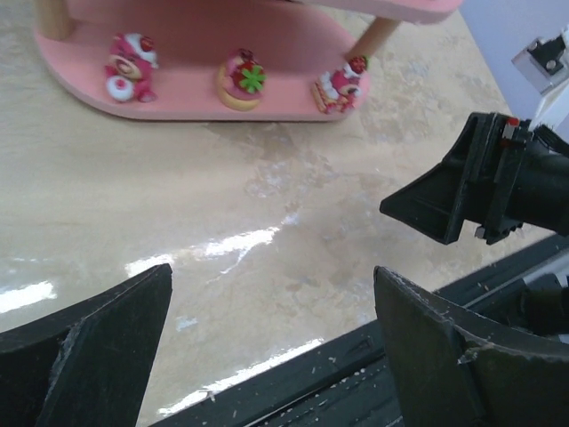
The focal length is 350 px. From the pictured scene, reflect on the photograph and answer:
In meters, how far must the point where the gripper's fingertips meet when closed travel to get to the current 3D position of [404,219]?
0.19

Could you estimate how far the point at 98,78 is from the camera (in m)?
0.33

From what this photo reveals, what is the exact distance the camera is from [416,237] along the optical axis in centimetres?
47.2

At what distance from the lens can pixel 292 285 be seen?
0.38m

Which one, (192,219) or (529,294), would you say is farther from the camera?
(529,294)

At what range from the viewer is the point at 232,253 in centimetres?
35.9

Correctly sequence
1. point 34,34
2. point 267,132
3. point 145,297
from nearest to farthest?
point 145,297 < point 34,34 < point 267,132

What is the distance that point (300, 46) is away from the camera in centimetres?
45.6

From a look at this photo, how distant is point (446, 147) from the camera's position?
1.845 ft

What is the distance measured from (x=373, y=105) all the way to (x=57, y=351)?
0.52m

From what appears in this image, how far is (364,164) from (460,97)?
29.6 centimetres

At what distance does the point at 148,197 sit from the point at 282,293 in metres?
0.17

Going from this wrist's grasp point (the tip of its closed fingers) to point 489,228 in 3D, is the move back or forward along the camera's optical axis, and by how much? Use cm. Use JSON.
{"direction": "forward", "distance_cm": 11.5}

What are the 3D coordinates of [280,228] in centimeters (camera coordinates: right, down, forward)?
(-1.1, 1.3, 39.1)

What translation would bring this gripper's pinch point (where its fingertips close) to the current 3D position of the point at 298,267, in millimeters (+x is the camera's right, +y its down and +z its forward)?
(17, 32, 236)

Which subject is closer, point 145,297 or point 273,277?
point 145,297

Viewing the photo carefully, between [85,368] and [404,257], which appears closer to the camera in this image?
[85,368]

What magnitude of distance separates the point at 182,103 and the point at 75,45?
0.359 ft

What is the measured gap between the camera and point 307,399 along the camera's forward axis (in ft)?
1.12

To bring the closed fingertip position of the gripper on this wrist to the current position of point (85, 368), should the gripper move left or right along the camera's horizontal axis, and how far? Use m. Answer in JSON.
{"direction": "left", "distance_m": 0.043}

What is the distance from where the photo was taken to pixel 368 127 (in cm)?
50.0

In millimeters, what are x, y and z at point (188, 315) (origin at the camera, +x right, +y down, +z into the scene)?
(-95, 92, 323)

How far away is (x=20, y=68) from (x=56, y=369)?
0.37m

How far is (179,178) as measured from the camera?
36.0 centimetres

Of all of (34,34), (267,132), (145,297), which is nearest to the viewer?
(145,297)

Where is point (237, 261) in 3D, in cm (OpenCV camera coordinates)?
(-5.4, 4.6, 35.9)

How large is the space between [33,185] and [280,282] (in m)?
0.25
